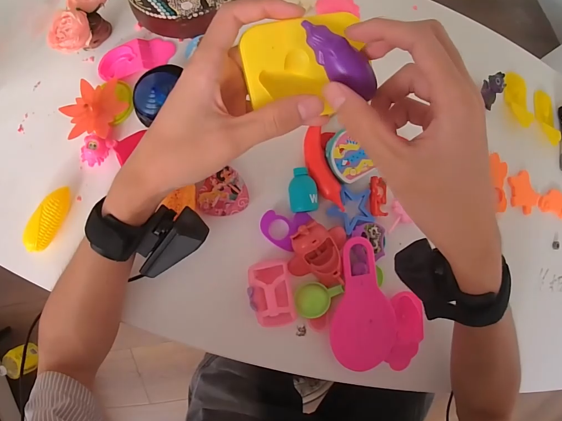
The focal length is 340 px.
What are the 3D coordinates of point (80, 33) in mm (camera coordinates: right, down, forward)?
(-196, -175, 263)

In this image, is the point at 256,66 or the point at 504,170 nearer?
the point at 256,66

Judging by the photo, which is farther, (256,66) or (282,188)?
(282,188)

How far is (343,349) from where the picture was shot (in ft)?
1.004

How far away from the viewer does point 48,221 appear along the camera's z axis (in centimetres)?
28.0

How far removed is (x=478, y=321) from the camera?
19.7 centimetres

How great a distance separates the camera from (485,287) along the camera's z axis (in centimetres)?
18.8

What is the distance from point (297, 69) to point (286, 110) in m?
0.030

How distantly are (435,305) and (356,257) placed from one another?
0.110 metres

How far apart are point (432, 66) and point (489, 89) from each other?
0.863 ft

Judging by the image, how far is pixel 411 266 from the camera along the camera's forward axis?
237 millimetres

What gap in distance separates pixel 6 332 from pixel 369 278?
3.542 feet

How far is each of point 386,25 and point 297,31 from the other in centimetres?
5.7

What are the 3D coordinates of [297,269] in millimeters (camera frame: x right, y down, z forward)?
(16, 54, 314)

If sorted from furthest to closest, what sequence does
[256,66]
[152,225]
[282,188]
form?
1. [282,188]
2. [152,225]
3. [256,66]

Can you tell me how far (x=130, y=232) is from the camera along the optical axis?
226 mm

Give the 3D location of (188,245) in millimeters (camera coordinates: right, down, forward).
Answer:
(-72, 28, 262)

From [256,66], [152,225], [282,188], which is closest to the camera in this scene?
[256,66]

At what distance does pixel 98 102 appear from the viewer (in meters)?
0.297

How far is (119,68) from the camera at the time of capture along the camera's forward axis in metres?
0.313

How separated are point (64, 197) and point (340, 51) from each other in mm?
284

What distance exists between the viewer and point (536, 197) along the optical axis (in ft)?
1.152
